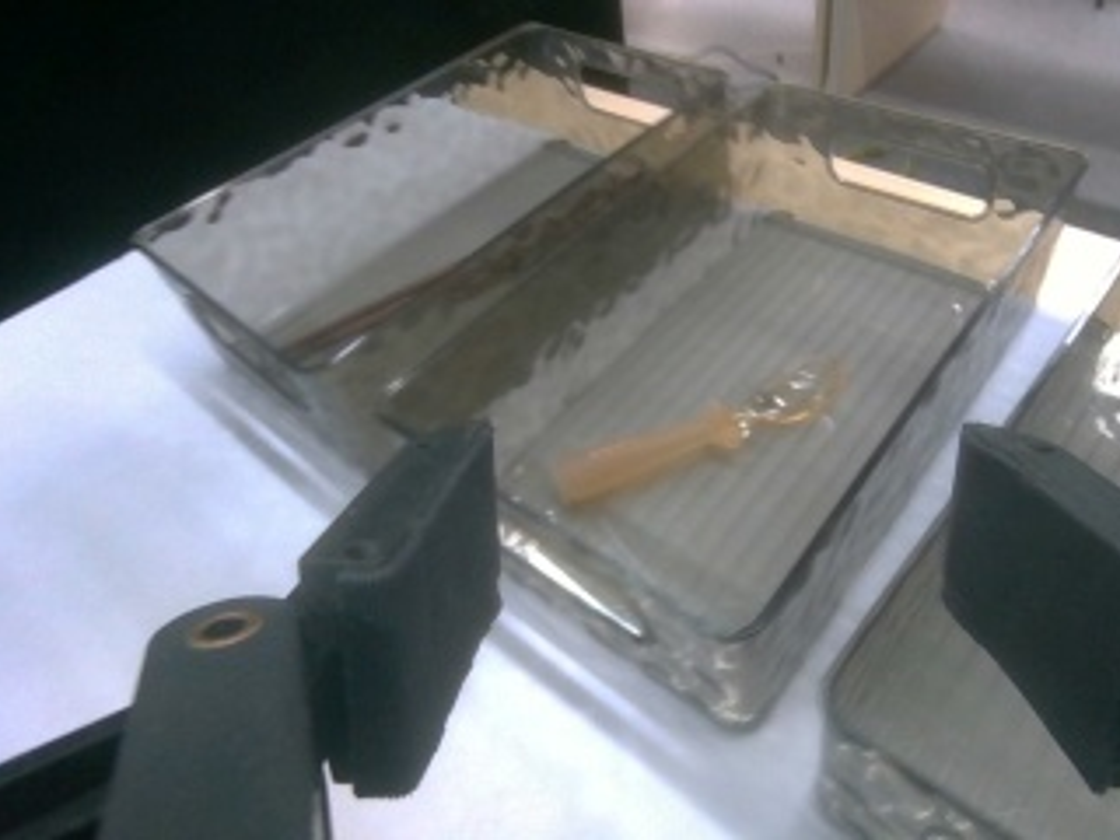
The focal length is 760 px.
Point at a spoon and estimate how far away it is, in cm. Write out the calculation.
Location: (621, 463)
Opposite edges: (557, 489), (844, 379)
Size in the image = √((844 − 557)² + (489 − 379)²) = 307 px
Real size ≈ 13.8 cm
Depth = focal length × real size / size in the image = 760 × 13.8 / 307 = 34.2 cm
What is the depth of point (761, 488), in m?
0.309
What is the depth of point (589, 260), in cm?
32.3
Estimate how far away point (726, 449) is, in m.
0.322
